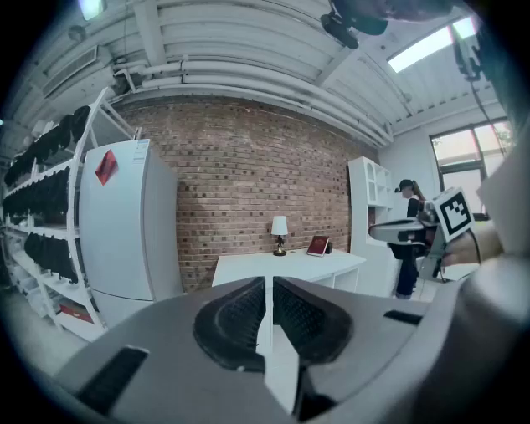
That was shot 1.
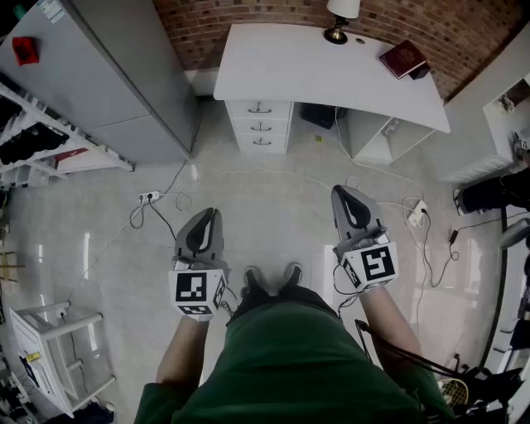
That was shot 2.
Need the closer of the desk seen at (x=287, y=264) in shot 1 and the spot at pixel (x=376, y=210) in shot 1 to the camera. the desk seen at (x=287, y=264) in shot 1
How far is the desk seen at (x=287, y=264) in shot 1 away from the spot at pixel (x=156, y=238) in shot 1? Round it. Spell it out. ninety-four centimetres
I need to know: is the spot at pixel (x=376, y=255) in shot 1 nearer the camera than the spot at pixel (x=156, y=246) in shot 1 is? no
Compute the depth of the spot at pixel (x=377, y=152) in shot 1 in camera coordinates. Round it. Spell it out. two hundred eight centimetres
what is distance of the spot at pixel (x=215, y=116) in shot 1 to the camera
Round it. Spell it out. one hundred thirteen centimetres
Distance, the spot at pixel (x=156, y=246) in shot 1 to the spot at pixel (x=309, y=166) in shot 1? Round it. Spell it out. one hundred sixty-six centimetres
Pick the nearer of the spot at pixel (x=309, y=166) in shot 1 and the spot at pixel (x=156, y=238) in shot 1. the spot at pixel (x=156, y=238) in shot 1
